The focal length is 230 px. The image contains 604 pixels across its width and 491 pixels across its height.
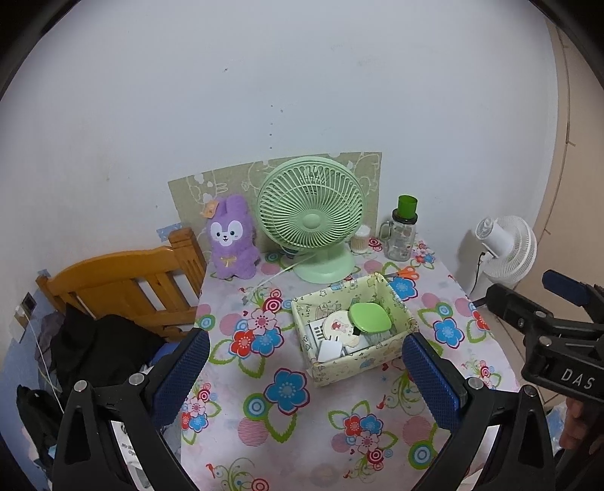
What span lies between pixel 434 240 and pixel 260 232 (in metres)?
0.66

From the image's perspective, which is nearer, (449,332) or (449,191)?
(449,332)

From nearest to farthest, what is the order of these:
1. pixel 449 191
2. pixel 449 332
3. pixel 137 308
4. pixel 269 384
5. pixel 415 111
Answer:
1. pixel 269 384
2. pixel 449 332
3. pixel 415 111
4. pixel 449 191
5. pixel 137 308

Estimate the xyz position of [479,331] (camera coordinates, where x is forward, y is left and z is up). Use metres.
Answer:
(0.426, -0.423, -0.162)

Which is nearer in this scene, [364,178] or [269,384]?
[269,384]

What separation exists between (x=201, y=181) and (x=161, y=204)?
5.71 inches

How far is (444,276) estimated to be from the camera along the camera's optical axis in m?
0.58

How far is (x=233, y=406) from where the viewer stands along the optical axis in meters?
0.37

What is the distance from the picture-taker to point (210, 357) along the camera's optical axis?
452 millimetres

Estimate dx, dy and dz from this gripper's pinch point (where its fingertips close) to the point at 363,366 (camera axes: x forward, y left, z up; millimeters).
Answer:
(247, -107, -149)

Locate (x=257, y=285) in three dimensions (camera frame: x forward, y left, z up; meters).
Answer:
(0.616, 0.127, -0.059)

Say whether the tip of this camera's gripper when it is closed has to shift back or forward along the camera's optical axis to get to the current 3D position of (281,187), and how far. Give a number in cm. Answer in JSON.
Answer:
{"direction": "forward", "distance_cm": 27.1}

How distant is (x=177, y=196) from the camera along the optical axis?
1.842 ft

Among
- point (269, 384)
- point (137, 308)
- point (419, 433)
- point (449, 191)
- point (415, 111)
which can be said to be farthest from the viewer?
point (137, 308)

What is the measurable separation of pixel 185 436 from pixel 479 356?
24.90 inches

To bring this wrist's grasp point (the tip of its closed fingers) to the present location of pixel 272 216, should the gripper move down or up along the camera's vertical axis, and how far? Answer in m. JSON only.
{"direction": "up", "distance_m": 0.125}

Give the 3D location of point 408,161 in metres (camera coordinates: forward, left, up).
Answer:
(0.599, -0.312, 0.309)

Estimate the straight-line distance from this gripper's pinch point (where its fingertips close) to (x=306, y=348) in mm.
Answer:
251

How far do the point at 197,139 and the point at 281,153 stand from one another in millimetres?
223

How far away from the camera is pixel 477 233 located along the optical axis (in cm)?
69.0

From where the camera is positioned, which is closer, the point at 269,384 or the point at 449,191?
the point at 269,384

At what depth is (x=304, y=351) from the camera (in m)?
0.41

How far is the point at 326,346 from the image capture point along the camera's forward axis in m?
0.40

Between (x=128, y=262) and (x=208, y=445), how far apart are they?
610 millimetres

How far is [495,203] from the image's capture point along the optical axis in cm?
73.8

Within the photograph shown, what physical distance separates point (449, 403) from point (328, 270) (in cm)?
55.4

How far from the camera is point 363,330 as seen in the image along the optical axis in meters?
0.41
